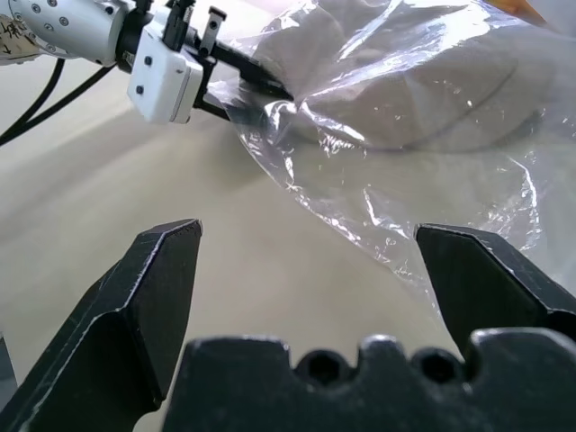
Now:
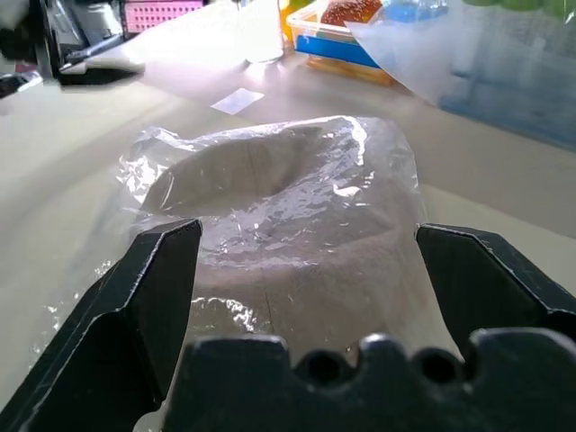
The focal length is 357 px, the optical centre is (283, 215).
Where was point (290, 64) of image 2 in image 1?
out of view
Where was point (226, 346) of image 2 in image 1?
on the gripper
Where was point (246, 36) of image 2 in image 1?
out of view
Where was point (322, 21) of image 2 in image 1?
out of view
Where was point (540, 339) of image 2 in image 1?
on the gripper
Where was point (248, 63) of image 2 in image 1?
out of view
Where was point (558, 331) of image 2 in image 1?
on the gripper
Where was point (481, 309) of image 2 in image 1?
on the gripper
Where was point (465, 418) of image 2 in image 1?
on the gripper
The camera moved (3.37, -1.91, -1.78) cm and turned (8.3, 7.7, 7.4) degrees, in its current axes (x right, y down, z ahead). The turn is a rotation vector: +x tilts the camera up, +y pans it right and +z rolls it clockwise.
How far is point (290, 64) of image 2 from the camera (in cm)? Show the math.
In image 1: out of view, so can't triangulate
Depth ≈ 46.6 cm
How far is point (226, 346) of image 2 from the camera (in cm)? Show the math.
In image 1: it moves with the camera, so can't triangulate
Depth ≈ 5.5 cm
